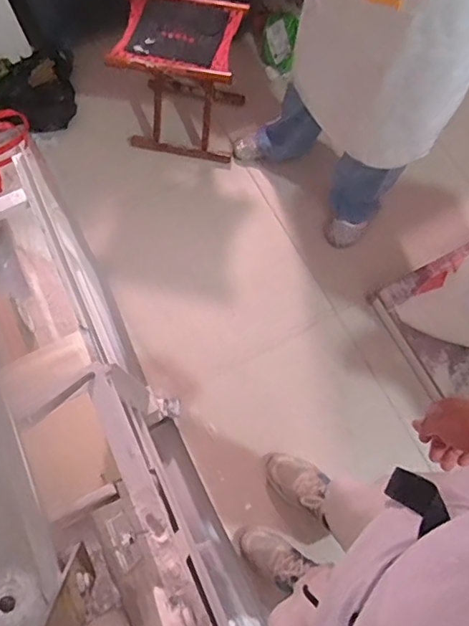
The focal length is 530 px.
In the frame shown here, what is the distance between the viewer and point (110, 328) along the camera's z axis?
1.599m

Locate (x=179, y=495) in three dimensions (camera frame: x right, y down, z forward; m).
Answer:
(-0.153, 0.492, 1.496)

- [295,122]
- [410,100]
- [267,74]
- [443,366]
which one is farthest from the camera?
[267,74]

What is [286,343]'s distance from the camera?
1654 millimetres

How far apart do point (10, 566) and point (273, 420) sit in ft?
3.928

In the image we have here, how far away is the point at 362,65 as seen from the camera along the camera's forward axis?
103.8 centimetres

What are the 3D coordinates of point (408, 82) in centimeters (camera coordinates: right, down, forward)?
(33.0, -43.8, 99.5)

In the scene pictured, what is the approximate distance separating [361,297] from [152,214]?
781mm

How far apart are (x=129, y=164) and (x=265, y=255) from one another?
614 mm

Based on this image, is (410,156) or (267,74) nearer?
(410,156)

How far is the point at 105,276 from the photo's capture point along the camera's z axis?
5.404 feet

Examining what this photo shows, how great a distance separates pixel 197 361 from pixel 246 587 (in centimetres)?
60.7

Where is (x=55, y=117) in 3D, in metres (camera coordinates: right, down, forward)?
(-0.634, -0.694, 1.805)

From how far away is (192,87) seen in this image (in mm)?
1800

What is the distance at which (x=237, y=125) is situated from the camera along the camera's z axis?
74.68 inches

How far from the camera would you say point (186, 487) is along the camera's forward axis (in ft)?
4.944

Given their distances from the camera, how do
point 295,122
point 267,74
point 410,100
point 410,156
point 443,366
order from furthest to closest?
point 267,74
point 295,122
point 443,366
point 410,156
point 410,100

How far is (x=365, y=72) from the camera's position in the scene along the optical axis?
3.445 feet

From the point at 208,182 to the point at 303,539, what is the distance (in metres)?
1.164

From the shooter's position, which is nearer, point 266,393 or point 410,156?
point 410,156

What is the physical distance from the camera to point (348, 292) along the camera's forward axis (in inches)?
70.08

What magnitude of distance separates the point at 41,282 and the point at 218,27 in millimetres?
926
